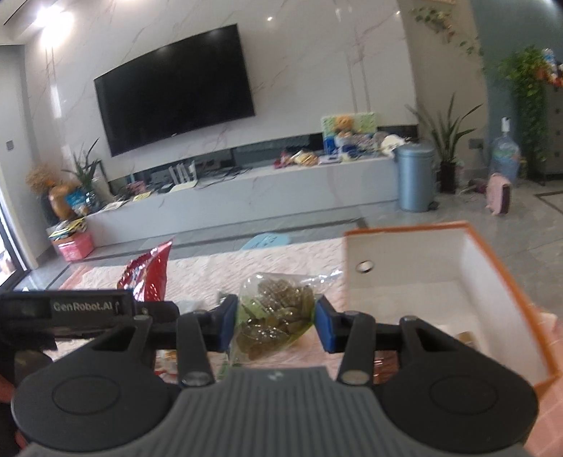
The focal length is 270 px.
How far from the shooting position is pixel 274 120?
181.3 cm

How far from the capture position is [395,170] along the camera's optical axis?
167.5cm

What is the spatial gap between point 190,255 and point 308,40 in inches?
65.24

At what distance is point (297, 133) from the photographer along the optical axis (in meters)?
1.860

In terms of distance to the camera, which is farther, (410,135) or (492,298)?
(410,135)

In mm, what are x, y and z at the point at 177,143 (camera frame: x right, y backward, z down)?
(-779, -1874, -650)

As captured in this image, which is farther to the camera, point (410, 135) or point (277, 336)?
point (410, 135)

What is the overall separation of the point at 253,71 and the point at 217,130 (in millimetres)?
504

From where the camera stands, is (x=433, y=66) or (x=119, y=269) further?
(x=433, y=66)

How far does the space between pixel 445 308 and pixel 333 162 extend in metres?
1.467

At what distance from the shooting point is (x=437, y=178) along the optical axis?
71.27 inches

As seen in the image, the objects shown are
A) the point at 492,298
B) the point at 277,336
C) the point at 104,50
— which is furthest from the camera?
the point at 104,50

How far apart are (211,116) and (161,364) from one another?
171.1 cm

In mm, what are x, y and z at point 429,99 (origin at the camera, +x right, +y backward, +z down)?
(1145, -1701, -1006)

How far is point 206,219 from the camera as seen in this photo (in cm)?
188.1

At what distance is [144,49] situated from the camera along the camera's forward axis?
60.15 inches

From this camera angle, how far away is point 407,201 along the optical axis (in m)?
1.599

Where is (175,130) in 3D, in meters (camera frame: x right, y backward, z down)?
(-0.754, -1.744, -0.706)

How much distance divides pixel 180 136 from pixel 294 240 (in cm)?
116.7

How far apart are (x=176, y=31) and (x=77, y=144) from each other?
130.6 centimetres

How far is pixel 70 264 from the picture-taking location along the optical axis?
181.9 cm

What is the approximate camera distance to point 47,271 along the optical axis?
1816 mm

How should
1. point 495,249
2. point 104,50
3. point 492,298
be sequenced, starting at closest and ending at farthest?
point 492,298 → point 495,249 → point 104,50
